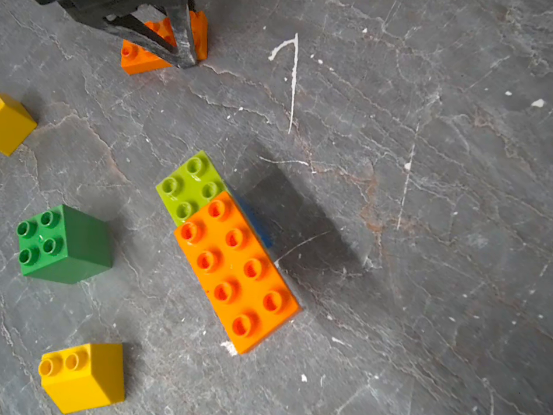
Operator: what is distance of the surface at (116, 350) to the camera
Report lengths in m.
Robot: 0.240
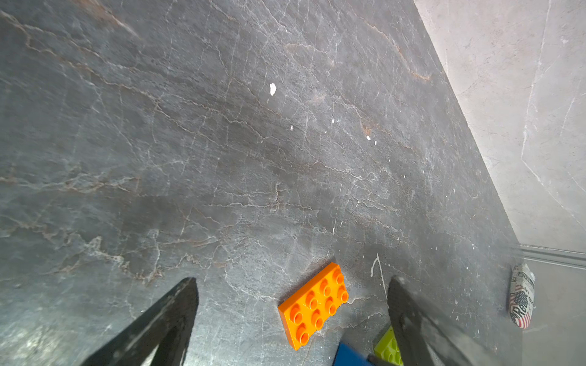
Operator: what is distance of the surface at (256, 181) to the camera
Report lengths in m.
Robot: 0.157
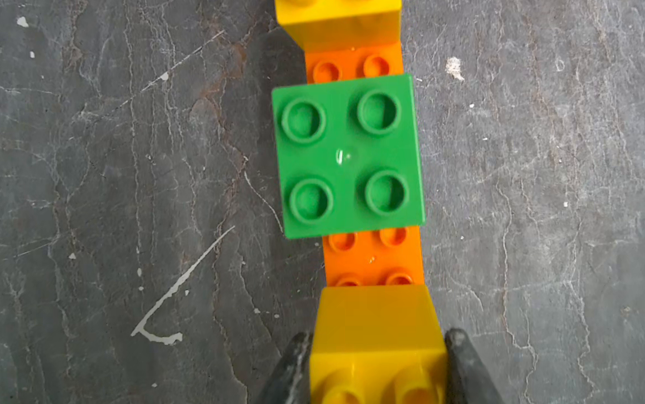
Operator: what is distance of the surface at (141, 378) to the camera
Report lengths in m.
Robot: 0.205
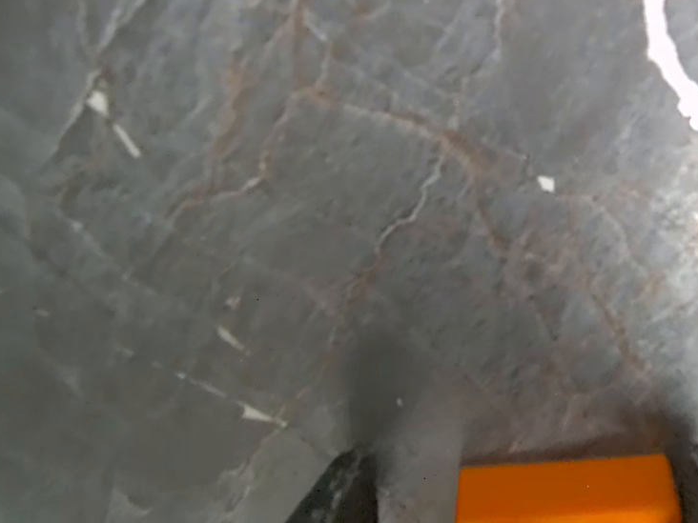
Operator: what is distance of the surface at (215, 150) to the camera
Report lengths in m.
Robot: 0.083
